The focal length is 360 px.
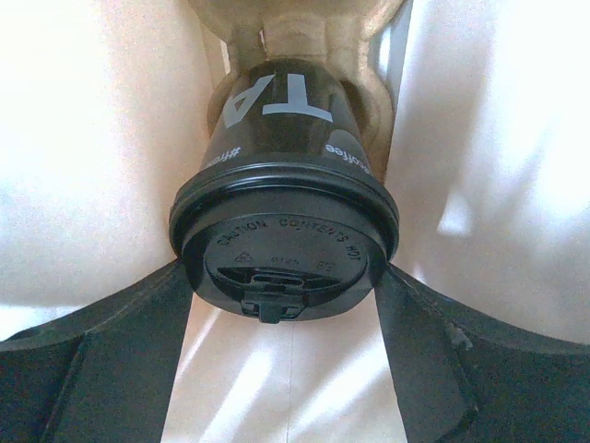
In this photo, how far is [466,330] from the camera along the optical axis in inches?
3.04

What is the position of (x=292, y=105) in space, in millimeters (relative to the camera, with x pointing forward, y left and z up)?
(141, -2, 47)

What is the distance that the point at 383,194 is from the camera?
122 mm

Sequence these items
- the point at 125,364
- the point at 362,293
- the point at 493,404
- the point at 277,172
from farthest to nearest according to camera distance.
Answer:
the point at 362,293 > the point at 277,172 > the point at 125,364 > the point at 493,404

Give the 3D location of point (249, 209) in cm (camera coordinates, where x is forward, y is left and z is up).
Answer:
(10.9, 1.2, 0.5)

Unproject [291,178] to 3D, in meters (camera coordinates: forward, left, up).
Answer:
(0.110, -0.001, 0.014)

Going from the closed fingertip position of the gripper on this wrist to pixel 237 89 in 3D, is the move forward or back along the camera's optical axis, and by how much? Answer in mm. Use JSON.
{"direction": "forward", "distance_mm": 24}

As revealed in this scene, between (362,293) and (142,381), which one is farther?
(362,293)

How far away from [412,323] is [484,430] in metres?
0.035

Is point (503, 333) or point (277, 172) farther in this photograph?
point (277, 172)

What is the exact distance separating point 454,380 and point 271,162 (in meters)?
0.075

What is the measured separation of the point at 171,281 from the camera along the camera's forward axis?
0.387 ft

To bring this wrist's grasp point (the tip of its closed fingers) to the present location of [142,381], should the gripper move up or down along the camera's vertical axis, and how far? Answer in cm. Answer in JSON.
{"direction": "down", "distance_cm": 2.4}

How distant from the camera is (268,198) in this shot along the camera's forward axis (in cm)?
11.0

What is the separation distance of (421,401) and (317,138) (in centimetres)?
8.8

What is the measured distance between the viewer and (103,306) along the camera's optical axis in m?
0.092

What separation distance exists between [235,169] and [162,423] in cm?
8.3

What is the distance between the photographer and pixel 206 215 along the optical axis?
0.116m

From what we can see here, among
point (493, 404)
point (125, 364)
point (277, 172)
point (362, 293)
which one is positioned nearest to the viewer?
point (493, 404)

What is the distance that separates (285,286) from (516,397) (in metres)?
0.095

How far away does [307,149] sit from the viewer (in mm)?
122

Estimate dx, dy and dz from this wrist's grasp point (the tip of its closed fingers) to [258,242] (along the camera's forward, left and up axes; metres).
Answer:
(-0.031, 0.008, 0.012)

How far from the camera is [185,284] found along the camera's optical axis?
0.440ft

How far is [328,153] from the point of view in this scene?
125mm

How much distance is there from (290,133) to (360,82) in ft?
0.314

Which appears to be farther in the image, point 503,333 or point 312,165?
point 312,165

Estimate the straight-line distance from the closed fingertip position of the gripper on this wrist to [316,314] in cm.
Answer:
2.8
